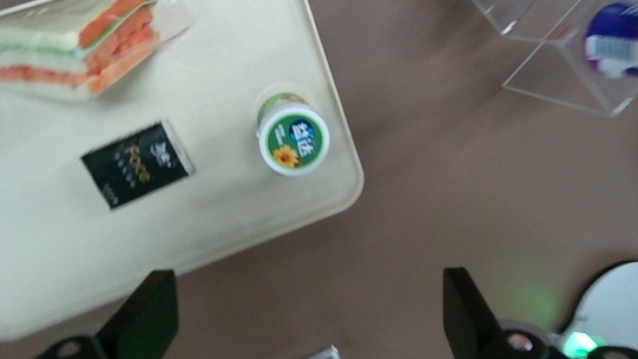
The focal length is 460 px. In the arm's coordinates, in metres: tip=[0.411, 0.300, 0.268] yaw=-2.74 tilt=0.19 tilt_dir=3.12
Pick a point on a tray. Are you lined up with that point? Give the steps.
Tray: pixel (31, 258)
Going straight down, the gripper lands at: (284, 135)
Gap right in the image ≈ -0.231 m
Gap up in the image ≈ -0.118 m
Image right, in the arm's axes = (cos(yaw), sin(yaw)) = (cos(-2.74), sin(-2.74)) = (-0.920, -0.391)
Image up, in the arm's axes = (-sin(yaw), cos(yaw)) = (0.391, -0.920)
Move = gap right × image right + gap up × image up = -0.231 × (-0.920, -0.391) + (-0.118) × (0.391, -0.920) = (0.166, 0.199) m
New position = tip + move = (0.411, 0.300) + (0.166, 0.199) = (0.577, 0.499) m
Length of the move = √(0.166² + 0.199²) = 0.259 m
Lined up (within 0.02 m)? 0.259 ≥ 0.02, so no
